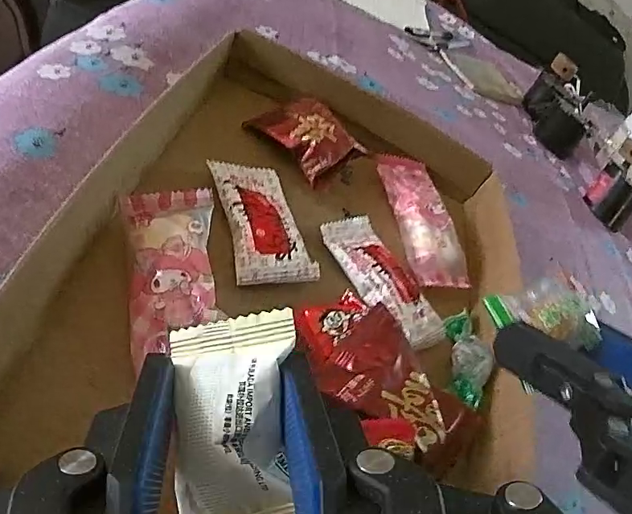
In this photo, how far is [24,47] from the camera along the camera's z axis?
1036 millimetres

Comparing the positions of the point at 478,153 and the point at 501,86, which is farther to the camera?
the point at 501,86

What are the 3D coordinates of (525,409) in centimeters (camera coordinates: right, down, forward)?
(9.6, 6.7, 20.0)

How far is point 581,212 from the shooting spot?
0.457 meters

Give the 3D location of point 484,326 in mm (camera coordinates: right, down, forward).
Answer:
(92, 38, 257)

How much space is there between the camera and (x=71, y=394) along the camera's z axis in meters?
0.147

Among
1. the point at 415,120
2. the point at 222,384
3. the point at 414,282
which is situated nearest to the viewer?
the point at 222,384

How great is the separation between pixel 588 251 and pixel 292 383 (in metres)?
0.405

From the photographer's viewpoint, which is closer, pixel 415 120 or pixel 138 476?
pixel 138 476

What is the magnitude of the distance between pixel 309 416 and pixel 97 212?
0.427ft

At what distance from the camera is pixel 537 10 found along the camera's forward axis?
138.9 cm

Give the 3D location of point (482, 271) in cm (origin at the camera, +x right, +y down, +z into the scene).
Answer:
(10.0, 0.9, 28.6)

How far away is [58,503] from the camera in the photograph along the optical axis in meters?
0.059

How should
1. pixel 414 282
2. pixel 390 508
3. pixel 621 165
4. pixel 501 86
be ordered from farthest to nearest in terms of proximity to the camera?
pixel 501 86, pixel 621 165, pixel 414 282, pixel 390 508

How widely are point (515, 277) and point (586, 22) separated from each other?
164.2 cm

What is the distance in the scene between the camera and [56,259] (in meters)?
0.154

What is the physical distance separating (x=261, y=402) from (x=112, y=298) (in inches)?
3.80

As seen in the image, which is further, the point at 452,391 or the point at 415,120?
the point at 415,120

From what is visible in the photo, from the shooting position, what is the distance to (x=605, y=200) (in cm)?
46.0

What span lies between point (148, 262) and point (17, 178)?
0.072 metres

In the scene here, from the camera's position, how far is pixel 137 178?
0.213 meters

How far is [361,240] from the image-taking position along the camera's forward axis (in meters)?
0.254

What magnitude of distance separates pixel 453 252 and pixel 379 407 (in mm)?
118
